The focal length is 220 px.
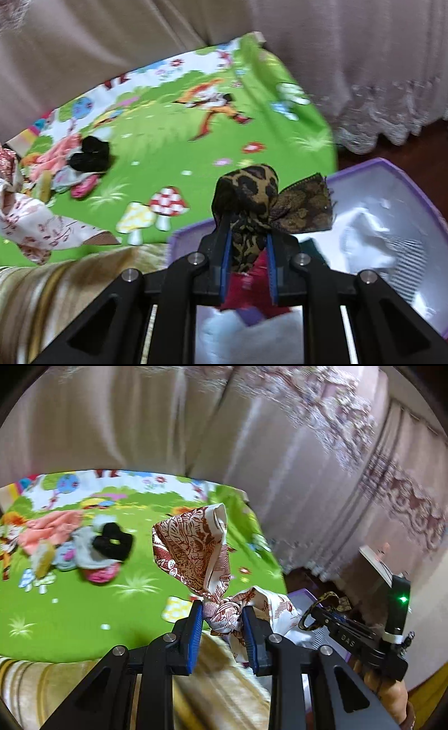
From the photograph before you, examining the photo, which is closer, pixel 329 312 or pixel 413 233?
pixel 329 312

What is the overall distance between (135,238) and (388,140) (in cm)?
127.2

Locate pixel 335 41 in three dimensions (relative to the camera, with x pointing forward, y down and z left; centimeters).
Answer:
(53.7, -45.5, -35.6)

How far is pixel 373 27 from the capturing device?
0.457 metres

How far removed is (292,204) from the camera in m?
0.100

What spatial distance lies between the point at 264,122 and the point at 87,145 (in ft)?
1.143

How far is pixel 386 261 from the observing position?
0.667ft

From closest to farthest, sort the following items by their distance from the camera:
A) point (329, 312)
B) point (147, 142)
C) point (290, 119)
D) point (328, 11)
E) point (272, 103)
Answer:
point (329, 312) → point (290, 119) → point (272, 103) → point (147, 142) → point (328, 11)

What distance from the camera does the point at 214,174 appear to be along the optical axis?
12.29 inches

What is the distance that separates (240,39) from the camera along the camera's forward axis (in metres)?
0.513

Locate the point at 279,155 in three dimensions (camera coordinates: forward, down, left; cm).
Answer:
(30.3, -3.7, -7.9)

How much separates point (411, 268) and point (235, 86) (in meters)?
0.506

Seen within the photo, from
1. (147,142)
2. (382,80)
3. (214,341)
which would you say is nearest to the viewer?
(214,341)

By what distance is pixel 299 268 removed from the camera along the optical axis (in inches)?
2.93

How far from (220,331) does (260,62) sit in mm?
466

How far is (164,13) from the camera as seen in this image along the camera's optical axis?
50.6cm

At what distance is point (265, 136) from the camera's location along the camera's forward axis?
1.109 ft

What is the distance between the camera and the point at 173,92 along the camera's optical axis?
0.567 meters

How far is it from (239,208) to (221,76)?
52.9cm

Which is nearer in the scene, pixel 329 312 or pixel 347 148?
pixel 329 312

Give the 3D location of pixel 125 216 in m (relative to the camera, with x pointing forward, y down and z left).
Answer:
(0.300, 0.054, 0.146)

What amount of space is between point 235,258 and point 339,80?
80.6 centimetres

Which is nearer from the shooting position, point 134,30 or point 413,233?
point 413,233
